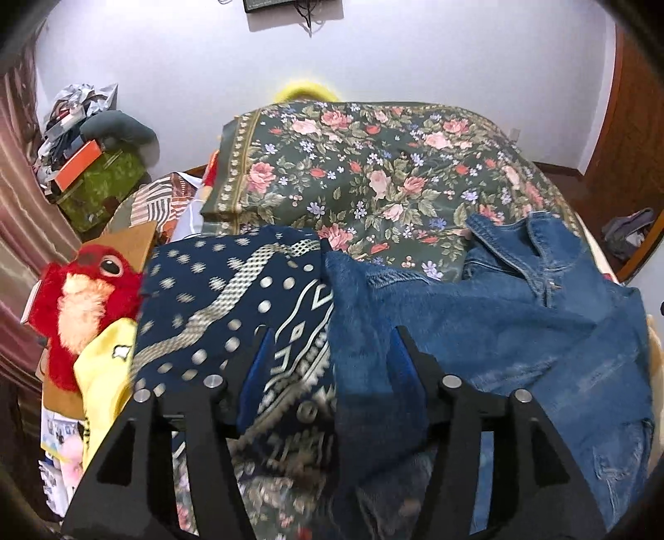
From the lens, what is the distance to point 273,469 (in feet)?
0.328

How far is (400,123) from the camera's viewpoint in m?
0.456

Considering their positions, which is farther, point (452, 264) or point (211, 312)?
point (452, 264)

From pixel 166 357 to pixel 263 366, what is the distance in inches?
3.68

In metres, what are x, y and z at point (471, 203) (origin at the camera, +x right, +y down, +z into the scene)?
(0.210, -0.095, 0.325)

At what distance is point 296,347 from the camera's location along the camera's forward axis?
0.497 feet

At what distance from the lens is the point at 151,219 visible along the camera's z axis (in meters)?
0.633

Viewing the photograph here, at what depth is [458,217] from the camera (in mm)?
324

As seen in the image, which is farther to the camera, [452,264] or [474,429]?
[452,264]

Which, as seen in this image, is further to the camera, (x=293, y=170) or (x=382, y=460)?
(x=293, y=170)

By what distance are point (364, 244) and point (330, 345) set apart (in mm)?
241

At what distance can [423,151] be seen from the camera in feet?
1.316

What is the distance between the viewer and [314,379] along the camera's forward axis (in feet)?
0.456

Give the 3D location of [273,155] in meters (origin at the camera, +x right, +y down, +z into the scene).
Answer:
(-0.088, -0.176, 0.362)

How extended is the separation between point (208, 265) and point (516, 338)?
0.257 metres

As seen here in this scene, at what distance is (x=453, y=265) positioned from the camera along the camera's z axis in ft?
0.846

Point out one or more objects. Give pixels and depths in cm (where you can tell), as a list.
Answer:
- white wall (415, 54)
- floral bedspread (373, 165): 39.0 cm
- dark screen (265, 3)

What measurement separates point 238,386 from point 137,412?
0.036 metres
